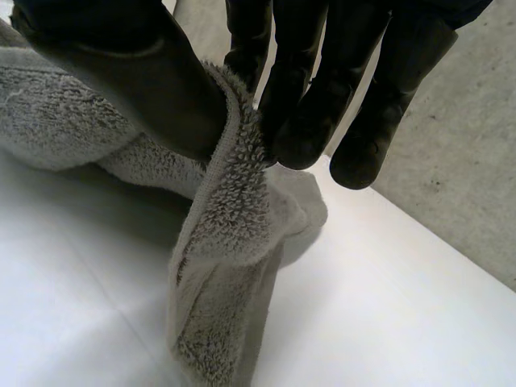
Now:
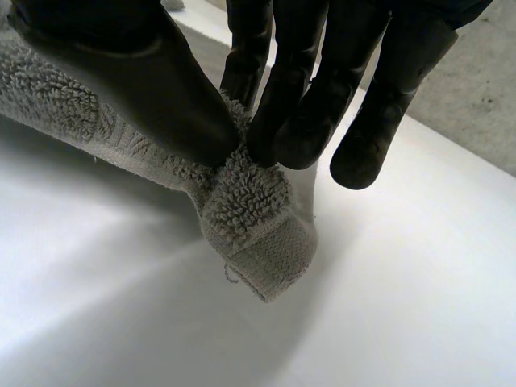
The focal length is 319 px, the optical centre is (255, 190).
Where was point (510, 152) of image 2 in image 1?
[455, 229]
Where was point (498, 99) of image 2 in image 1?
[444, 182]
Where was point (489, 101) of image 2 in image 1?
[437, 183]
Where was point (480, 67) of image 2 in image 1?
[429, 154]
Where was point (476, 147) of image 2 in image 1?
[427, 221]
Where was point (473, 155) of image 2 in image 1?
[424, 228]
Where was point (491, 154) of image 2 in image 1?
[439, 228]
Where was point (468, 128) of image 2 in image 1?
[420, 204]
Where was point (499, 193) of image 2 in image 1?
[441, 268]
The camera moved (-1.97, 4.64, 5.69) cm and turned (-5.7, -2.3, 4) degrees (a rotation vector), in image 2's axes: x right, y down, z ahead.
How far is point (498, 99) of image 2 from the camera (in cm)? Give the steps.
Same point in image 1: (444, 182)
Lens distortion: small
Without the rotation = (444, 182) rotated by (5.7, 2.3, -4) degrees = (461, 135)
Parallax in x = 461 - 498 = -37 px
Pixels from centre = 461 - 255 = 206 px
Depth = (focal length × move right - pixels from centre × move ahead) / parallax = (319 × (-1.97) - 206 × 5.69) / (-37) = (-628.43 - 1172.14) / (-37) = -1800.57 / (-37) = 48.7 cm
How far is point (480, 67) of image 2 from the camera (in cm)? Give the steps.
Same point in image 1: (429, 154)
Lens distortion: small
Without the rotation = (429, 154) rotated by (5.7, 2.3, -4) degrees = (445, 107)
Parallax in y = 107 - 67 = 40 px
Pixels from centre = 107 - 190 = -83 px
Depth = (focal length × move down - pixels from centre × move ahead) / parallax = (319 × 4.64 - (-83) × 5.69) / 40 = (1480.16 - (-472.27)) / 40 = 1952.43 / 40 = 48.8 cm
